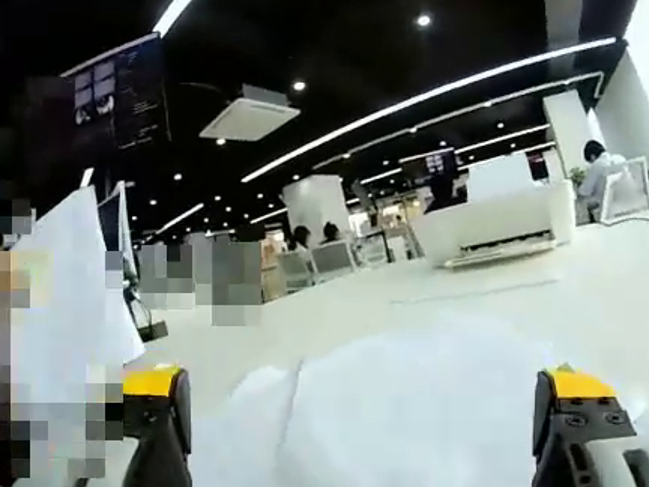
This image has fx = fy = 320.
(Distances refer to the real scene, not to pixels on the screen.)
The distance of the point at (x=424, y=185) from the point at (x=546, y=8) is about 253.4 cm.
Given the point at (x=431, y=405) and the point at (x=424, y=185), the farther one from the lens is the point at (x=424, y=185).
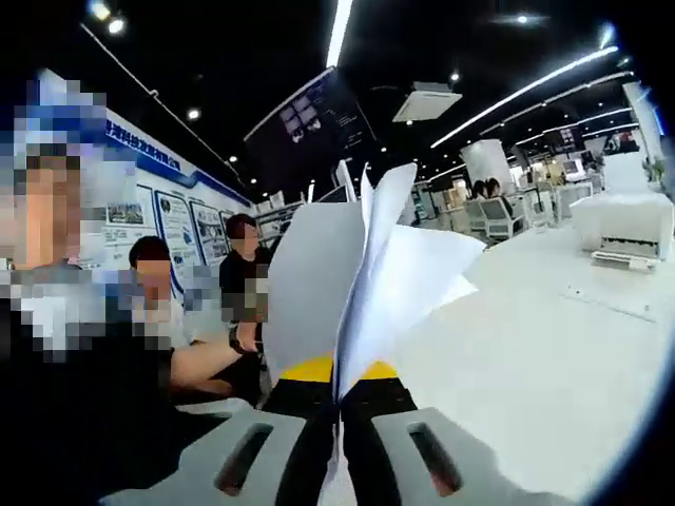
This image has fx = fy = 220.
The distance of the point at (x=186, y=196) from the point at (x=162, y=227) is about 76.3 cm.
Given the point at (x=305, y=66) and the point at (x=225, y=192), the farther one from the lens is the point at (x=225, y=192).
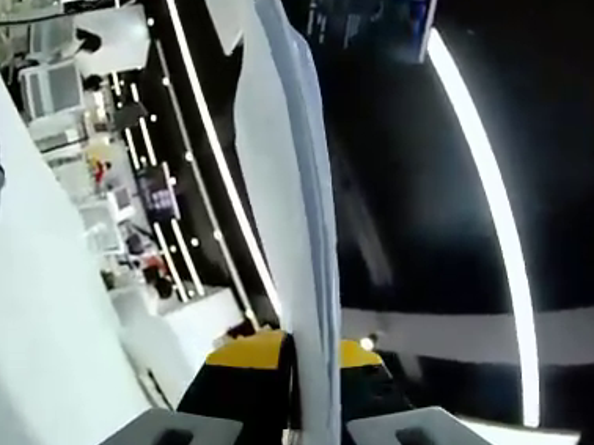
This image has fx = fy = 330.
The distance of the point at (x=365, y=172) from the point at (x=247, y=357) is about 285.0 cm.
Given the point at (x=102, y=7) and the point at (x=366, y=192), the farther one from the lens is the point at (x=102, y=7).
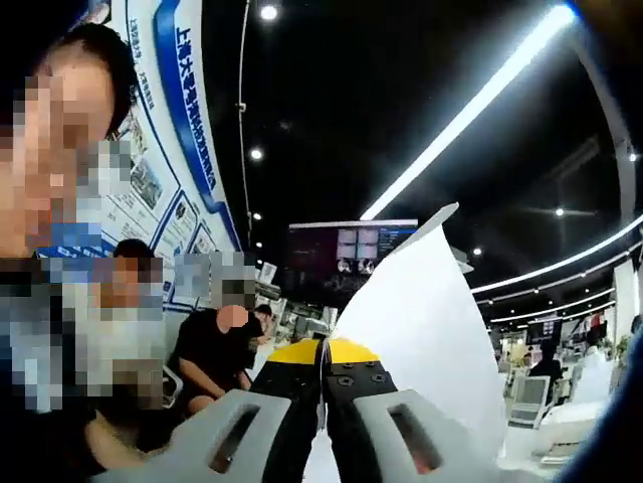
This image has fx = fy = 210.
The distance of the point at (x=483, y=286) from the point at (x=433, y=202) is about 270.6 cm.
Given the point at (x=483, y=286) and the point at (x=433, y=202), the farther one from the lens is the point at (x=483, y=286).
